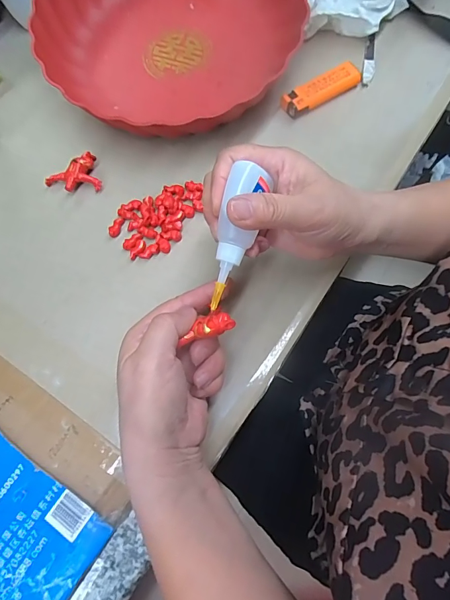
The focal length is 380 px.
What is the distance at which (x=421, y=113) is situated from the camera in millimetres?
367

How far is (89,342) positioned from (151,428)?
118mm

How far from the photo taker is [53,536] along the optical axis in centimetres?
26.2

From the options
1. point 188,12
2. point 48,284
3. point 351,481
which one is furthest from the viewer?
point 188,12

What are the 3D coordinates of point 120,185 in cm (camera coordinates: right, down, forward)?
(-9.5, -10.5, 34.5)

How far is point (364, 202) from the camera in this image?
0.862ft

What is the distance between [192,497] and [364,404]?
11.9 cm

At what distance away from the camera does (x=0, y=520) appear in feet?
0.873

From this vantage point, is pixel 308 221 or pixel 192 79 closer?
pixel 308 221

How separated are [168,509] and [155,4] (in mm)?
482

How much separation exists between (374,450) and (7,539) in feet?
0.830

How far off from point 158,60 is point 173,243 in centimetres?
20.3

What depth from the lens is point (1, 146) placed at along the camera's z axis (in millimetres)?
363

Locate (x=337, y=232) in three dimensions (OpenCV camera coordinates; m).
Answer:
(0.073, -0.044, 0.246)

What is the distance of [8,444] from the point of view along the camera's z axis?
281mm

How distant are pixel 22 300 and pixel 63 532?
6.99 inches

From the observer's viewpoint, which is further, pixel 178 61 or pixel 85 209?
pixel 178 61

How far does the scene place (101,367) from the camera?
297 millimetres

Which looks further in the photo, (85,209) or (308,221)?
(85,209)

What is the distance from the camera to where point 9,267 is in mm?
322

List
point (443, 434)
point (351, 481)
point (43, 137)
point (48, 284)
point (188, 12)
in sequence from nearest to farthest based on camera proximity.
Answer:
1. point (443, 434)
2. point (351, 481)
3. point (48, 284)
4. point (43, 137)
5. point (188, 12)

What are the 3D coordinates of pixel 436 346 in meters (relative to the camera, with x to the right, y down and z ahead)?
(0.121, 0.026, 0.216)

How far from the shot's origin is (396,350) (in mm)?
240
